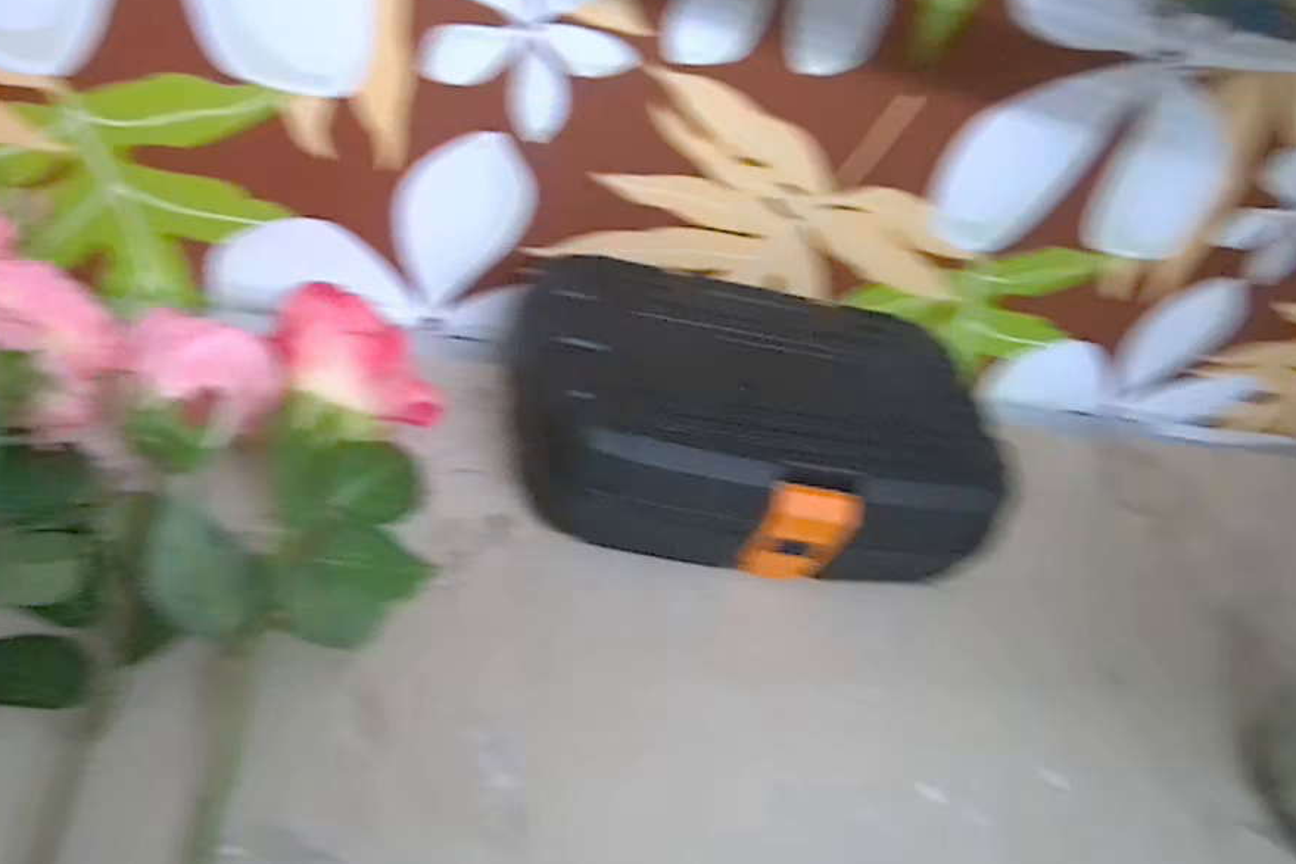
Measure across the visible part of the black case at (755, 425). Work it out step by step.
Real size ≈ 14.3 cm
Endpoints: (727, 564), (782, 294)
Size in pixels = sqrt((782 - 727)^2 + (564 - 294)^2) = 276 px
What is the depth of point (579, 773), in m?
0.383
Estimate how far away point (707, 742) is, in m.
0.409
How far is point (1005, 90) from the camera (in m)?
0.522
